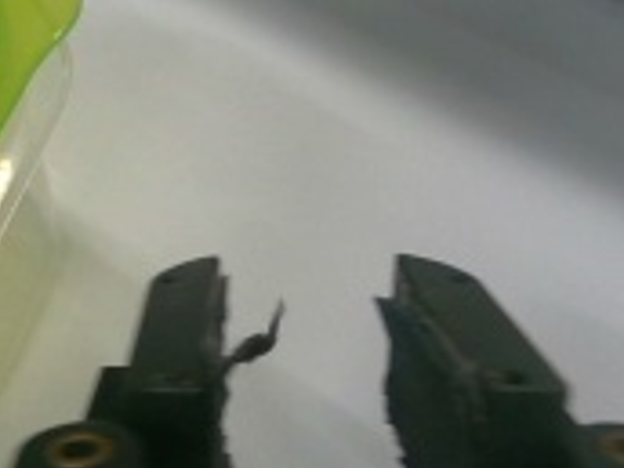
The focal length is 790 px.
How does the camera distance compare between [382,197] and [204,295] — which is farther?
[382,197]

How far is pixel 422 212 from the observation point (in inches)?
6.33

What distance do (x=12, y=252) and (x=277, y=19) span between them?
81 millimetres

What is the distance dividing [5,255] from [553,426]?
0.123m

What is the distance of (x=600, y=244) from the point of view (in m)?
0.155

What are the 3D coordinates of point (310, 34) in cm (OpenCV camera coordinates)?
(-0.1, -4.6, 18.5)

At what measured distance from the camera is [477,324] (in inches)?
3.44

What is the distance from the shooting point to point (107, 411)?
73 millimetres

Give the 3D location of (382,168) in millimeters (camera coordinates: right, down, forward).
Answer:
(14, -13, 166)

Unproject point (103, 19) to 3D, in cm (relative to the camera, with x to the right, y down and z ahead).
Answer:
(-5.1, -5.2, 19.1)

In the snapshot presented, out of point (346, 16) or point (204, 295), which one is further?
point (346, 16)

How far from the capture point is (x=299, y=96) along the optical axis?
6.95 inches

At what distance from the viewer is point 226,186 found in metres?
0.166

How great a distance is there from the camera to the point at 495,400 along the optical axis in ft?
0.243

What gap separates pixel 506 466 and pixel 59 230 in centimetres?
11.6

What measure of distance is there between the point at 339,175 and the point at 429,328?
8.3 centimetres

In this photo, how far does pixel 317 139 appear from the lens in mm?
171

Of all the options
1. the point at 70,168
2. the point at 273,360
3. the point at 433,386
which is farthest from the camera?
the point at 70,168

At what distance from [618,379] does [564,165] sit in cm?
4.5

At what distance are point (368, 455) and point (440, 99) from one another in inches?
3.09

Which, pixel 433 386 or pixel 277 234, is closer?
pixel 433 386

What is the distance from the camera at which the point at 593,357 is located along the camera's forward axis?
0.144 m

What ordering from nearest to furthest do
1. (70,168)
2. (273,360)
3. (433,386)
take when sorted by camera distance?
(433,386), (273,360), (70,168)
